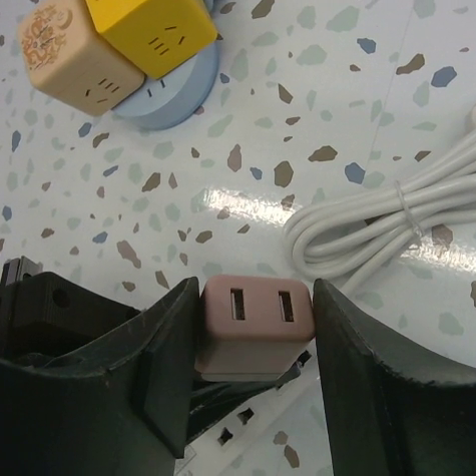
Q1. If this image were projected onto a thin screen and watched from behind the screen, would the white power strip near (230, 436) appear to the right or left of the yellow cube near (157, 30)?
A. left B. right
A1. A

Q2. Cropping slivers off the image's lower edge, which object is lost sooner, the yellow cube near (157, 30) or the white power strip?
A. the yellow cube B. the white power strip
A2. B

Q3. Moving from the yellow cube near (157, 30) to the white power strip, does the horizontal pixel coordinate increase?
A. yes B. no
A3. A

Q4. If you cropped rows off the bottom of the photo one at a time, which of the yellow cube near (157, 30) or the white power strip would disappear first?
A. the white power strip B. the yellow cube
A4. A

